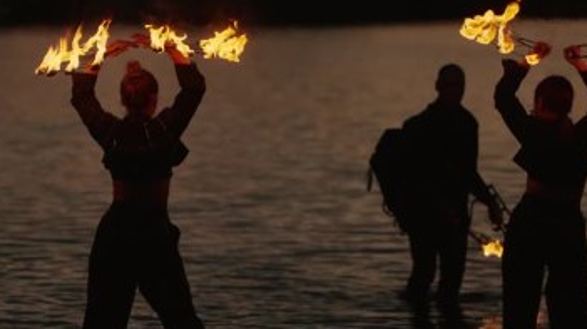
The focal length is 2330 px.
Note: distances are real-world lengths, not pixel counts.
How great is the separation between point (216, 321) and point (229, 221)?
9316 millimetres

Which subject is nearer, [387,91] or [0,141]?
[0,141]

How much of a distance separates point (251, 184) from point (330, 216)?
19.4 ft

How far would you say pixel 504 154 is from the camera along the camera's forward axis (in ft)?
131

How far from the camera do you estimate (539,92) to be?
1208 cm

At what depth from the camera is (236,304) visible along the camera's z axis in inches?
713

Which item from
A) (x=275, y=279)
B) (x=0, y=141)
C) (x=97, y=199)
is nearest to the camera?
(x=275, y=279)

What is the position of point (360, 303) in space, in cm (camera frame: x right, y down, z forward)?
(52, 108, 1823)

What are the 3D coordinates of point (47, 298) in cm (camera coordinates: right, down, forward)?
(-193, 105, 1826)

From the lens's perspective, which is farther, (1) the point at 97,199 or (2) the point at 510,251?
(1) the point at 97,199

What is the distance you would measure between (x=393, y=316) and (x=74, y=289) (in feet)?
9.80

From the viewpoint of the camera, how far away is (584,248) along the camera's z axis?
1218 centimetres

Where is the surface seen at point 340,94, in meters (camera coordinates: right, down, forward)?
(1.50, -2.26, 75.07)

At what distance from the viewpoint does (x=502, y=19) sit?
42.0ft

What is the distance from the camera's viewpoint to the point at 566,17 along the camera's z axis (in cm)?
1650

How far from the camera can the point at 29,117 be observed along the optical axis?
56.8m

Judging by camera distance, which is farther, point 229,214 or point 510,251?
point 229,214

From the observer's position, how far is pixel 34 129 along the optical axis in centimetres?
5089

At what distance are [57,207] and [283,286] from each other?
911cm

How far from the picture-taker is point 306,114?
60.6 metres

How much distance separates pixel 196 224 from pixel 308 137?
22250 millimetres

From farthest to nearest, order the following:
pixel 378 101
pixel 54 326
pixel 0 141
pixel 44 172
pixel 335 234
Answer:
1. pixel 378 101
2. pixel 0 141
3. pixel 44 172
4. pixel 335 234
5. pixel 54 326

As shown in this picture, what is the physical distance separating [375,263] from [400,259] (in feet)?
1.24
